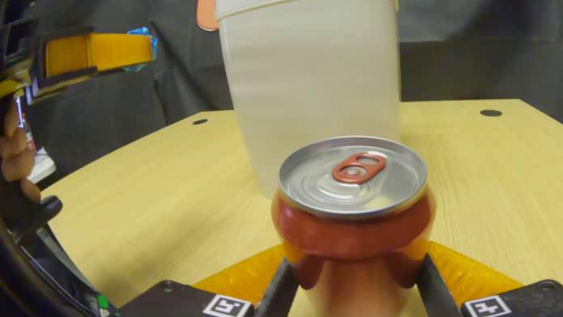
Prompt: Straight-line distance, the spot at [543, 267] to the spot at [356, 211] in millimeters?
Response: 207 millimetres.

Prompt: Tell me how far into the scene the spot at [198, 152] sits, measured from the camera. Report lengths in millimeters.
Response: 570 millimetres.

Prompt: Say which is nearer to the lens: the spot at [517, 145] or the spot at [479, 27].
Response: The spot at [517, 145].

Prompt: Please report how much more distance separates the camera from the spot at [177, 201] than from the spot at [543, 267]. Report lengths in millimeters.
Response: 267 millimetres.

